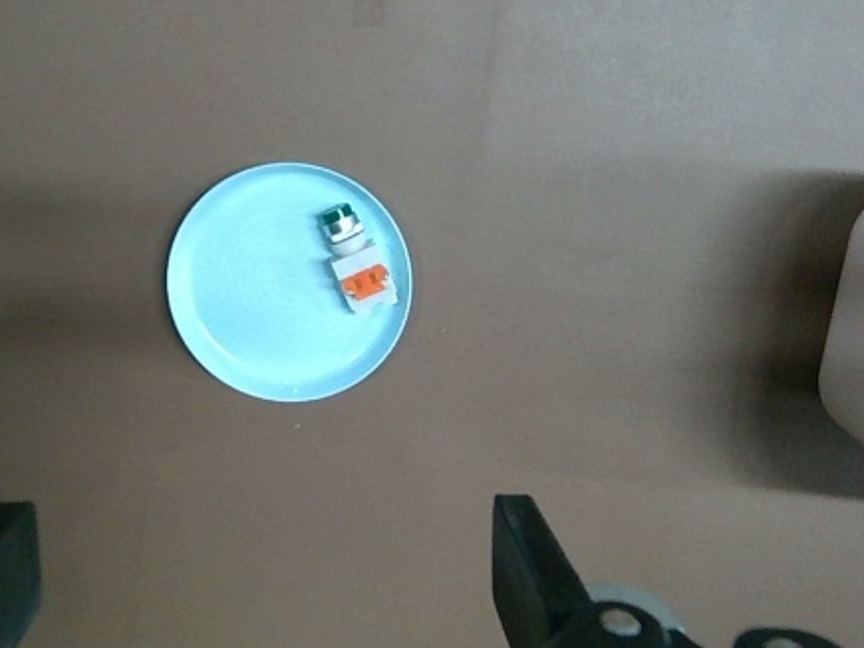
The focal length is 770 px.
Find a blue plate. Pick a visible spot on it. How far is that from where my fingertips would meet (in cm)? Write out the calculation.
Where the fingertips would meet: pixel (270, 516), depth ~ 16.4 cm
Blue plate: pixel (261, 315), depth ~ 59.4 cm
Ahead = object depth - fingertip depth = 59.4 - 16.4 = 43.0 cm
Right of the fingertips ~ -3.4 cm
Down from the fingertips ~ 0.7 cm
Total distance = sqrt(ahead**2 + right**2 + down**2) = sqrt(43.0**2 + (-3.4)**2 + 0.7**2) = 43.1 cm
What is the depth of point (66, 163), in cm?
58.3
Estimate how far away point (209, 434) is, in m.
0.615
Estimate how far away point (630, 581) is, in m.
0.627
